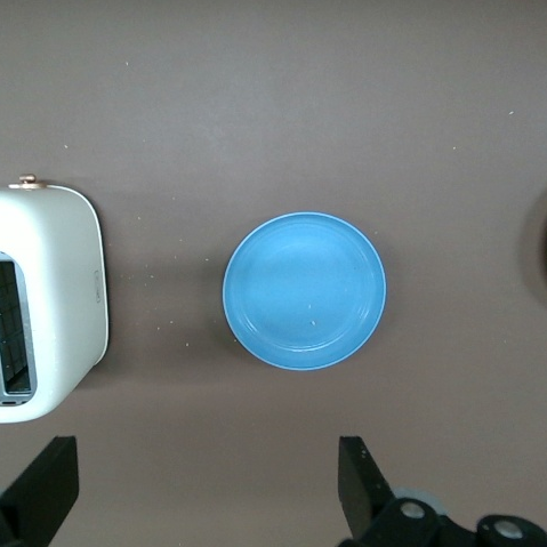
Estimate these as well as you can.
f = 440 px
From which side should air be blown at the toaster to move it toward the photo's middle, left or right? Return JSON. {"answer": "left"}
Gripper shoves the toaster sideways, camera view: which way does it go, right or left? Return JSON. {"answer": "left"}
